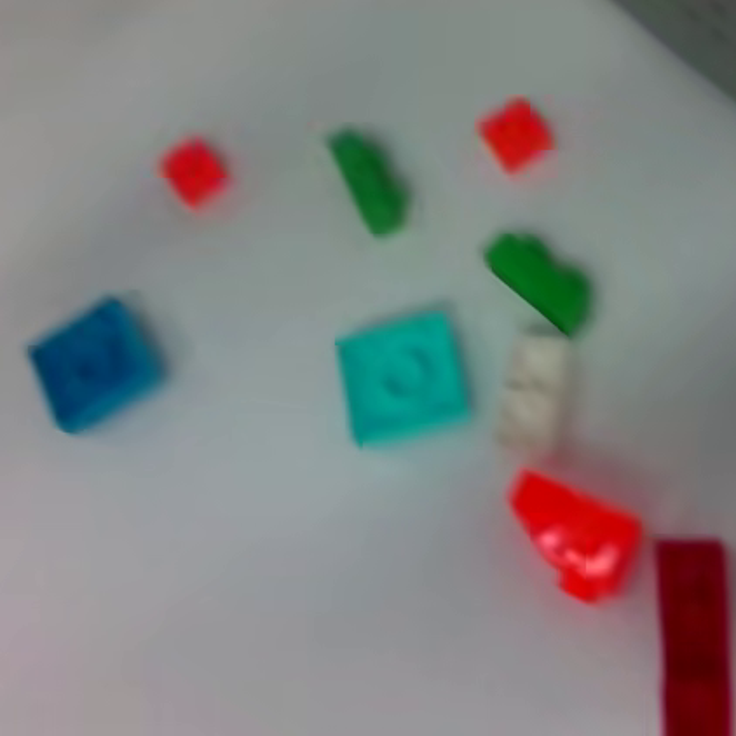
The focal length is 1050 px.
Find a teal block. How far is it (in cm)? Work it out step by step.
Pixel: (403, 375)
Edge pixels: (392, 319), (415, 437)
Span in pixels = sqrt((415 - 392)**2 + (437 - 319)**2) = 120 px
Physical span ~ 3.4 cm
Distance from the camera = focal length * physical span / span in pixels = 1050 * 3.4 / 120 = 29.8 cm
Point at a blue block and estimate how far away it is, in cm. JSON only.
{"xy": [96, 360], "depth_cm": 31.7}
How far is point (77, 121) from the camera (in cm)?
36.7
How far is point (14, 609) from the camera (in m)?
0.307
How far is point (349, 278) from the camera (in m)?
0.315
